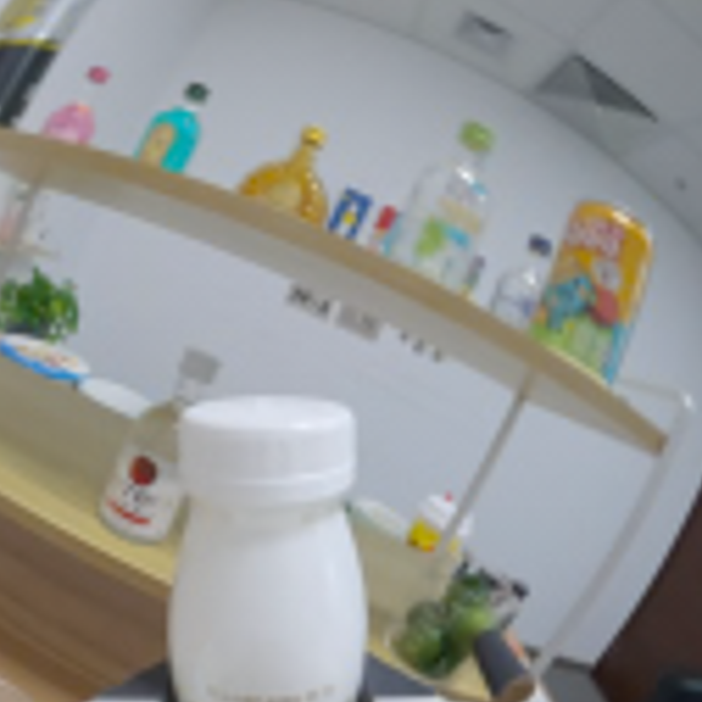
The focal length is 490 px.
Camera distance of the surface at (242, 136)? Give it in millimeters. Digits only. 1992
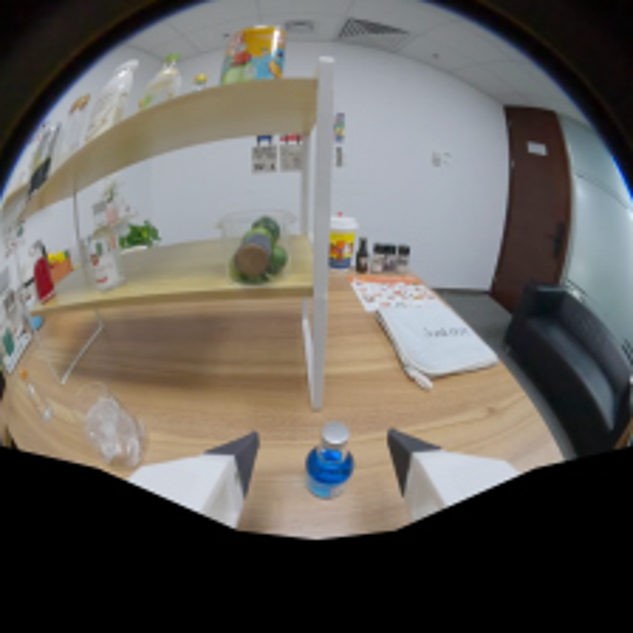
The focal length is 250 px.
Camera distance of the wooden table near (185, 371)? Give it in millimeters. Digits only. 326
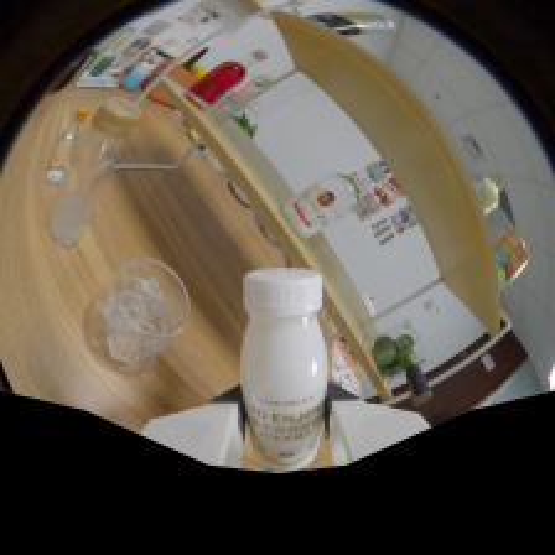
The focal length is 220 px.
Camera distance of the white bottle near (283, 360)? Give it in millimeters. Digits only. 85
